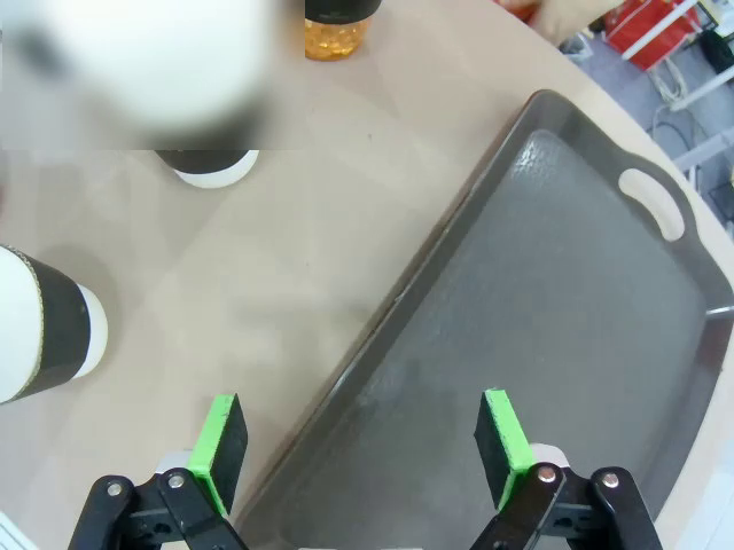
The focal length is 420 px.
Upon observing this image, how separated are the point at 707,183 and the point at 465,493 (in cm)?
222.8

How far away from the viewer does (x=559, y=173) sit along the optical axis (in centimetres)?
28.9

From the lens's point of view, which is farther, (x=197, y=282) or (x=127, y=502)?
(x=197, y=282)

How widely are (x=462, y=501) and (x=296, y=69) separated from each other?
32.0cm

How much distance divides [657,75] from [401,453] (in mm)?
2450

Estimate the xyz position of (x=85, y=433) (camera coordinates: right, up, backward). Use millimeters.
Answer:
(-182, -95, -212)

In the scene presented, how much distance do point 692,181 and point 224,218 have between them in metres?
2.214

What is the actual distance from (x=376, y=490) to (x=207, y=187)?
0.218 m

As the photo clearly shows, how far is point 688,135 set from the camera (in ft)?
5.484

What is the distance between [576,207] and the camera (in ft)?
0.947

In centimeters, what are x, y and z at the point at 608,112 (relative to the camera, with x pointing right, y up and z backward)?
(22.2, 16.1, -31.6)

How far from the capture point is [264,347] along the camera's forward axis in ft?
0.788

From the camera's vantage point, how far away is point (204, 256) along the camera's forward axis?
24.0 cm

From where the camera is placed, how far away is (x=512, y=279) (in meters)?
0.271

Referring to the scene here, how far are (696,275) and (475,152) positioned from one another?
252 mm

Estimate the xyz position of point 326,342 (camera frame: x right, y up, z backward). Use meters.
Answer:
(-0.025, -0.033, -0.247)

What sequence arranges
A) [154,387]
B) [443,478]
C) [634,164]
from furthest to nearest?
1. [634,164]
2. [443,478]
3. [154,387]

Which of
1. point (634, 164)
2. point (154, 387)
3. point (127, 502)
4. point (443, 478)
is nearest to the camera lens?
point (127, 502)

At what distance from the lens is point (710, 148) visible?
3.561 feet

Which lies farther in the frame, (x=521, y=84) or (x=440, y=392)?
(x=521, y=84)

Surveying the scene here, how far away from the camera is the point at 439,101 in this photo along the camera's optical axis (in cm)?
28.2

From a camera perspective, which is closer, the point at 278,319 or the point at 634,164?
the point at 278,319

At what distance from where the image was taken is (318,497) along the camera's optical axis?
231mm
